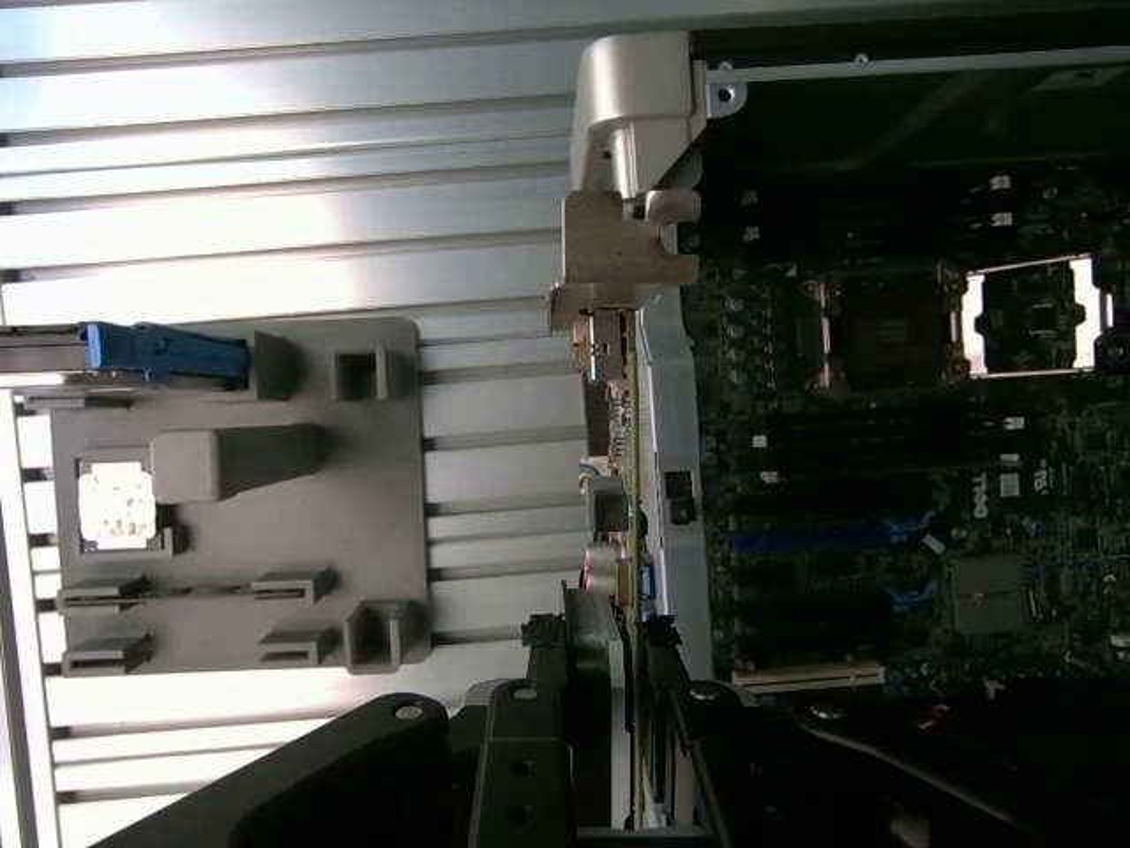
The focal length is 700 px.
I need the actual distance from the slatted counter at (285,196) to the grey parts tray at (354,511), not the on-screen one. (in meters)
=> 0.192 m
Can you tell me which is farther away, the open computer case at (673,442) or the small chip at (115,497)?
=> the small chip
camera to the motherboard at (881,530) distance pls
(in meters)
=> 0.406 m
How far back from the lens is the slatted counter at (285,196)? (in meters)
=> 0.413 m
